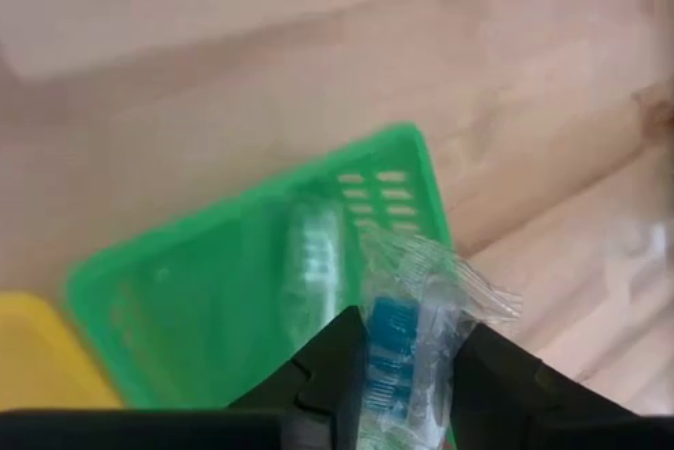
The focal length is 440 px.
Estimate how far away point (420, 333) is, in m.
0.092
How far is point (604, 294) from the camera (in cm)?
33.1
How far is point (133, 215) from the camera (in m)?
0.159
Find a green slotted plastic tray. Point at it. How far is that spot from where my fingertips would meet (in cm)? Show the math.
Where the fingertips would meet: at (409, 324), depth ≈ 10.9 cm
Green slotted plastic tray: at (208, 320), depth ≈ 17.7 cm
Ahead = object depth − fingertip depth = 17.7 − 10.9 = 6.8 cm
Right of the fingertips ≈ -7.4 cm
Down from the fingertips ≈ 1.0 cm
Distance = √(ahead² + right² + down²) = √(6.8² + (-7.4)² + 1.0²) = 10.1 cm
